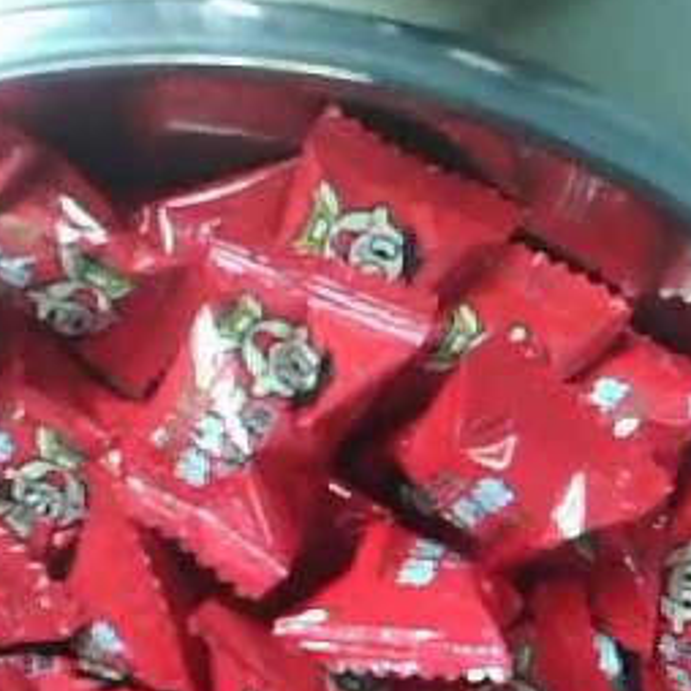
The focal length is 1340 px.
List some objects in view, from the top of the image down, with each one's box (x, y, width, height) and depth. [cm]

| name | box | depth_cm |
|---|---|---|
| red wrapped candy | [277, 109, 243, 182] | 16.9 |
| red wrapped candy | [131, 161, 166, 92] | 17.4 |
| red wrapped candy | [112, 245, 318, 351] | 16.3 |
| red wrapped candy | [427, 245, 204, 133] | 17.8 |
| red wrapped candy | [394, 346, 275, 220] | 16.2 |
| red wrapped candy | [275, 520, 236, 160] | 16.3 |

